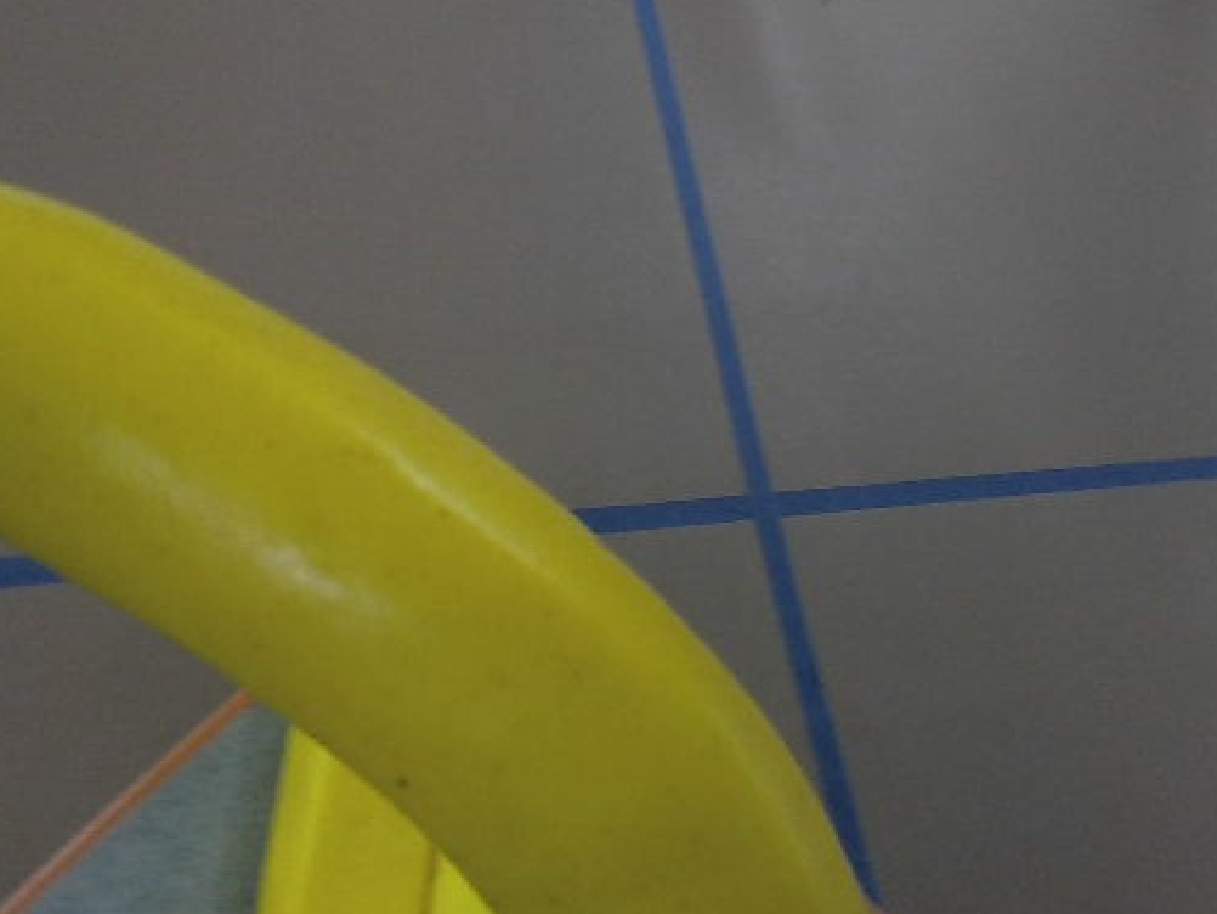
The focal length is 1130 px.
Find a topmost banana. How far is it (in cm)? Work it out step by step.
Pixel: (161, 438)
Edge pixels: (298, 726), (518, 476)
Span in pixels = sqrt((518 - 298)^2 + (726 - 476)^2) = 333 px
Real span: about 3.1 cm
Distance from the camera = focal length * real span / span in pixels = 1130 * 3.1 / 333 = 10.5 cm
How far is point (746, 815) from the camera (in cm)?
10.9
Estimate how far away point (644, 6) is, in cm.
47.5
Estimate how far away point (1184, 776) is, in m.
0.390
